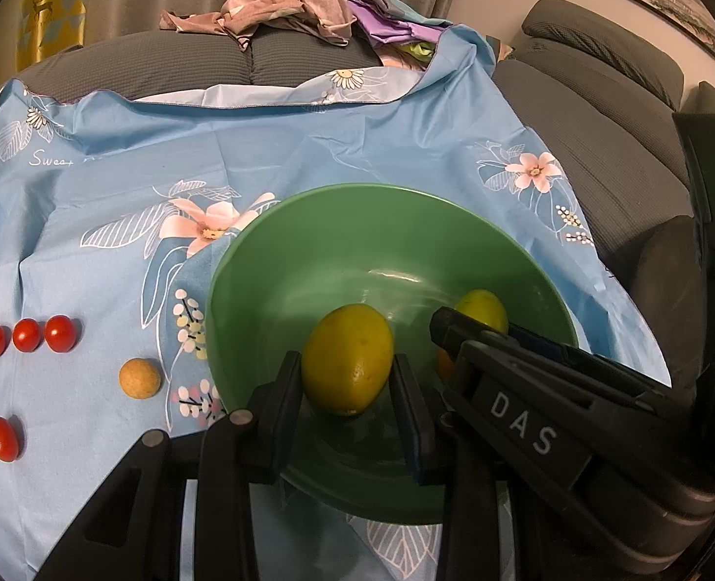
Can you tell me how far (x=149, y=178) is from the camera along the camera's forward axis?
284 mm

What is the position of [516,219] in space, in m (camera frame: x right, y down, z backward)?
(0.256, -0.113, -0.428)

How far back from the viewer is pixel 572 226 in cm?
40.1

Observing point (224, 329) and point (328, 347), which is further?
point (224, 329)

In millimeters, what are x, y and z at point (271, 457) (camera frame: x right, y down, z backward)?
(-21, 42, -65)

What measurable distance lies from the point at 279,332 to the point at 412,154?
1.420 feet

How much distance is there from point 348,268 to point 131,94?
0.465 metres

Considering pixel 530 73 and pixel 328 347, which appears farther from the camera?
pixel 530 73

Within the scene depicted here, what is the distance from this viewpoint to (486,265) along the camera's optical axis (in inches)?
8.60

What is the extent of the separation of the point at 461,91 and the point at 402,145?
22.0 cm

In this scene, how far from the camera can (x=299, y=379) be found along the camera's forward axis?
104 mm

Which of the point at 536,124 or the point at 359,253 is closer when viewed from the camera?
the point at 359,253

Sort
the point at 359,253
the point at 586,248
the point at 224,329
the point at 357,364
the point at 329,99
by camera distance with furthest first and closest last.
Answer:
the point at 329,99 → the point at 586,248 → the point at 359,253 → the point at 224,329 → the point at 357,364

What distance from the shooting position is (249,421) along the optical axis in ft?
0.240

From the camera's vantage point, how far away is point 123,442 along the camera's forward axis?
0.121 m

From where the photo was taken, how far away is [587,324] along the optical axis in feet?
0.932

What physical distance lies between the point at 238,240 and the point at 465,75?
25.59 inches

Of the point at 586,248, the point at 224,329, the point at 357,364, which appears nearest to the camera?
the point at 357,364

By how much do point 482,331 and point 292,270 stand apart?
0.138m

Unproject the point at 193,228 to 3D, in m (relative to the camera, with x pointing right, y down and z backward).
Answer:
(-0.135, -0.051, -0.219)

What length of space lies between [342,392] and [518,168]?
57.6cm

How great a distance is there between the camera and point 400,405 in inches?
3.54

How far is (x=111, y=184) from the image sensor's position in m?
0.263
